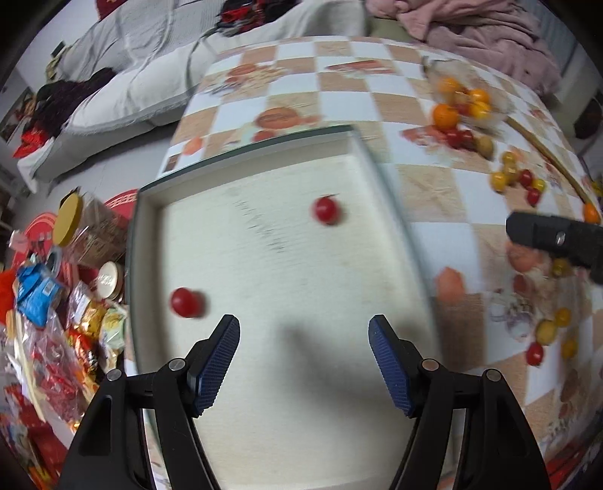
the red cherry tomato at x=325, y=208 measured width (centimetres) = 2
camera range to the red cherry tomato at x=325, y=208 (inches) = 7
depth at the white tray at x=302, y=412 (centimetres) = 14
